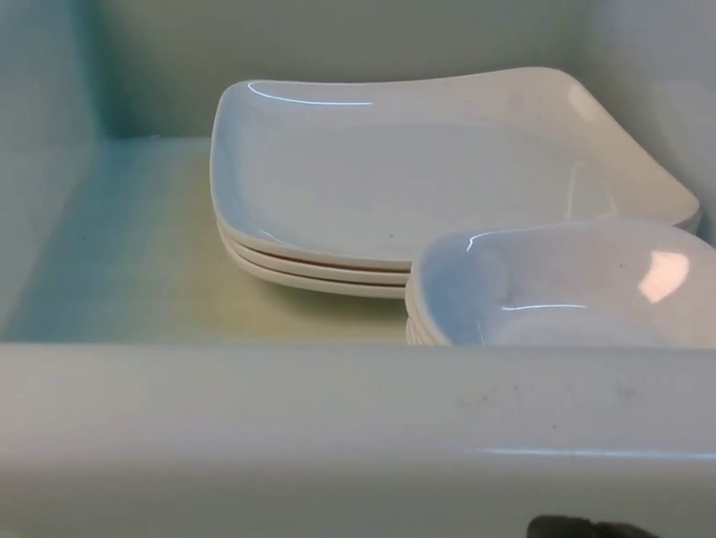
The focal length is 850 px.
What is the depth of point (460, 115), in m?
0.54
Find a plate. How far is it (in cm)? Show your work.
Position in the image: (363, 168)
Endpoints: (212, 180), (653, 160)
Size in pixels = √((653 − 212)² + (180 − 160)²) = 441 px
Physical size ≈ 23.3 cm
Depth = focal length × physical size ÷ size in pixels = 850 × 23.3 ÷ 441 = 44.9 cm
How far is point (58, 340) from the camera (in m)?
0.40
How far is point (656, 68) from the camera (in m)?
0.47
